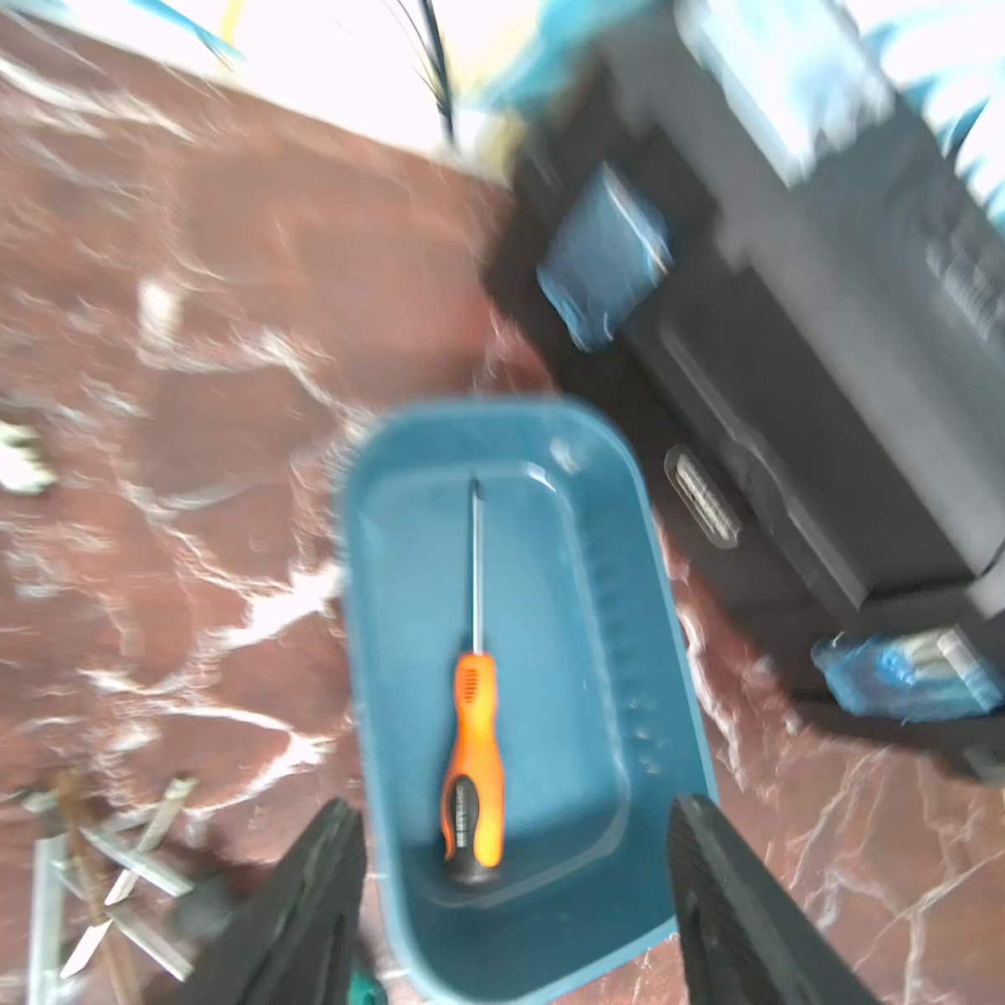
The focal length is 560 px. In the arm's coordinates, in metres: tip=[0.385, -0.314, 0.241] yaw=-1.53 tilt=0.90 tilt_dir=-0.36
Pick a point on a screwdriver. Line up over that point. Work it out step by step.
Screwdriver: at (474, 786)
Where the gripper would land: (320, 749)
Gap right in the image ~ 0.073 m
Gap up in the image ~ -0.017 m
Image right, in the arm's axes = (cos(yaw), sin(yaw)) = (cos(-1.53), sin(-1.53)) = (0.041, -0.999)
Image up, in the arm's axes = (-sin(yaw), cos(yaw)) = (0.999, 0.041)
Move = gap right * image right + gap up * image up = 0.073 * (0.041, -0.999) + (-0.017) * (0.999, 0.041) = (-0.014, -0.074) m
New position = tip + move = (0.385, -0.314) + (-0.014, -0.074) = (0.371, -0.388) m
Length of the move = sqrt((-0.014)**2 + (-0.074)**2) = 0.075 m
Lined up already (within 0.02 m)? 0.075 >= 0.02, so no
